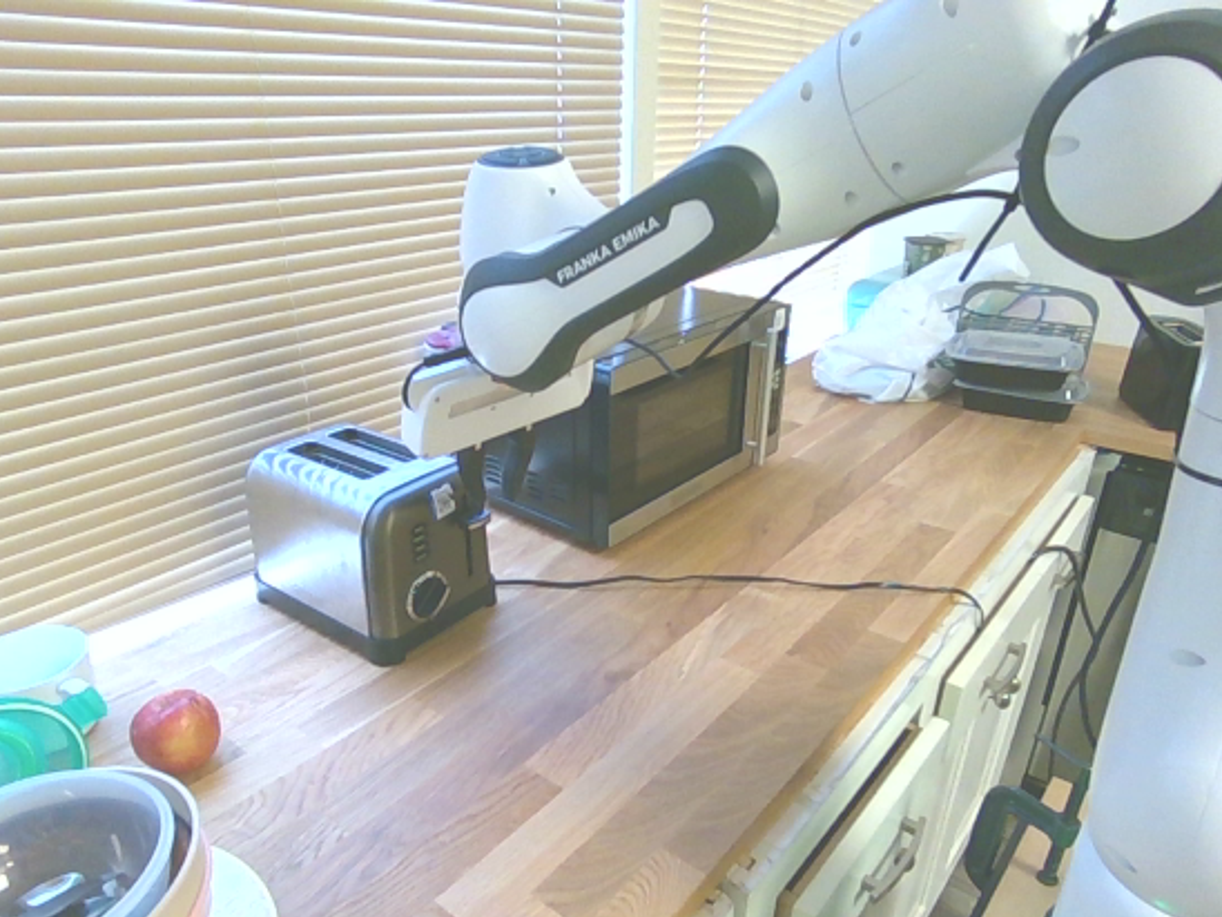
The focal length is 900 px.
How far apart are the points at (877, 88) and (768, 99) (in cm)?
6.7
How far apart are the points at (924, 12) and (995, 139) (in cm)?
7.3
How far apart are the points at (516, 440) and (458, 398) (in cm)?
11.9
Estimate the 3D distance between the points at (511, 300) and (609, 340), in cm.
9.5
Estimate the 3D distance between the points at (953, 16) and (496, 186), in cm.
34.3
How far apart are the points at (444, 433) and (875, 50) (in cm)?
45.5
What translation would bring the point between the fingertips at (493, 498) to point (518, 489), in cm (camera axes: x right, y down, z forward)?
2.5, -0.9, 0.0
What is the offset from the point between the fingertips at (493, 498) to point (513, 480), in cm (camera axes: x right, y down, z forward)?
2.1, -1.8, -0.2
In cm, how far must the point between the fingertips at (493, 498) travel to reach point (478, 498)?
3.5
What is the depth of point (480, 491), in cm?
88.6
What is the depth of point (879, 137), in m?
0.48
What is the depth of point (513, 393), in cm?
82.9
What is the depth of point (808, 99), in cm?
50.0
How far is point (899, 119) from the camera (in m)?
0.47
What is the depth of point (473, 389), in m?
0.79
